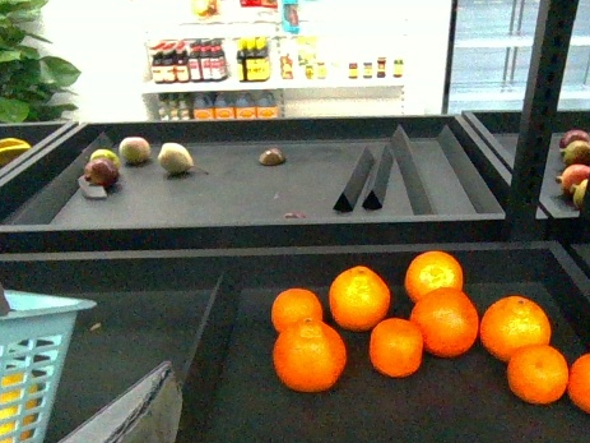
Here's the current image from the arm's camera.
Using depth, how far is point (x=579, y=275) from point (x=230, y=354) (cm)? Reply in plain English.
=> They're about 55.5 centimetres apart.
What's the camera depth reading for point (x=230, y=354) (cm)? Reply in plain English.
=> About 75.2 centimetres.
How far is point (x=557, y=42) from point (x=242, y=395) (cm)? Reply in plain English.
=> It's about 68.7 centimetres.
